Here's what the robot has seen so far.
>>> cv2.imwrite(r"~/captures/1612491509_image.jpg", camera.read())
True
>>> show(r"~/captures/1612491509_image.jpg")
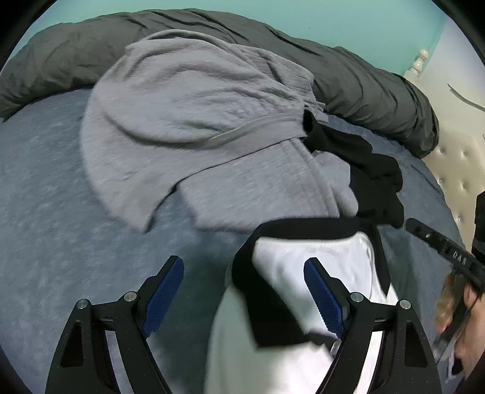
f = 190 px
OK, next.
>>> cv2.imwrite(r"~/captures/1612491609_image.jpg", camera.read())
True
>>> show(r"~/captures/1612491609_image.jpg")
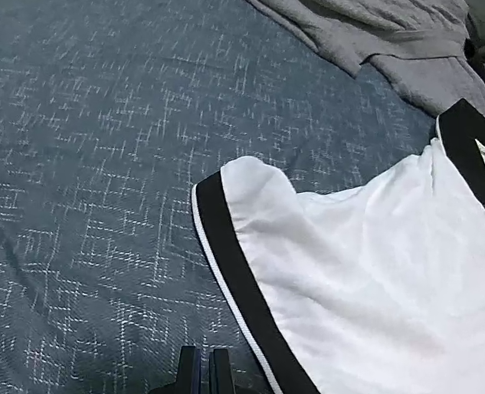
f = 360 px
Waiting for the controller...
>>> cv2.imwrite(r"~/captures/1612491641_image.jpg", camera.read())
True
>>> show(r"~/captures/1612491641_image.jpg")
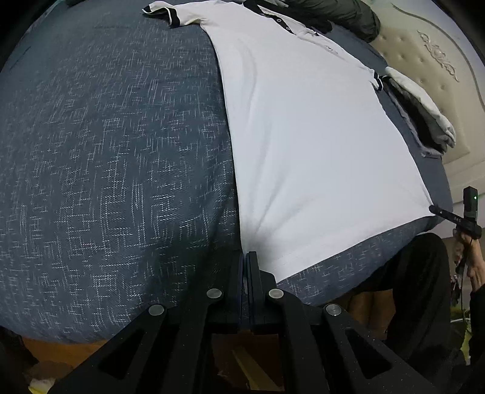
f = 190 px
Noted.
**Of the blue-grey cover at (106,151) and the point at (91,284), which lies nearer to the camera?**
The point at (91,284).

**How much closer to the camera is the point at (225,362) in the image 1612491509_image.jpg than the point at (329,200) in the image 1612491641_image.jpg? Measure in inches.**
3.1 in.

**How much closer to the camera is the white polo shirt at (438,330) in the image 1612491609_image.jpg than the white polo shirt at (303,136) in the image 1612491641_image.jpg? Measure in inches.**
1.3 in.

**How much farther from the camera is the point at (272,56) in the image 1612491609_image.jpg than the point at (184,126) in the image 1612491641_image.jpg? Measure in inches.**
5.9 in.

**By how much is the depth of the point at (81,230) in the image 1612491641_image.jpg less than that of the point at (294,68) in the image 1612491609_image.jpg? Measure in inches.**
7.9 in.

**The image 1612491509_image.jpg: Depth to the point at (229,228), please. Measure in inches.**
7.9 in.

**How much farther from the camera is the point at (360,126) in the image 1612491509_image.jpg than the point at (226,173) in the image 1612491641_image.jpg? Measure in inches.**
12.9 in.

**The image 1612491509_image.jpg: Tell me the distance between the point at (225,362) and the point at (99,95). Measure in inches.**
15.3 in.

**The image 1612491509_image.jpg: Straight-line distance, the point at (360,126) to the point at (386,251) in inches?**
17.6 in.

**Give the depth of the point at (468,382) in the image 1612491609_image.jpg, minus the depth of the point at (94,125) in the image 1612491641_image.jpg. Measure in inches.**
1.4 in.

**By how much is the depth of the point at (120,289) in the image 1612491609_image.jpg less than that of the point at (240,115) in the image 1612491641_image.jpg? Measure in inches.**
1.7 in.

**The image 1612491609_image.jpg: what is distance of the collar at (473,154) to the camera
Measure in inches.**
12.4 in.

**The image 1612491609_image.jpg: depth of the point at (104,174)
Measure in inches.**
7.3 in.

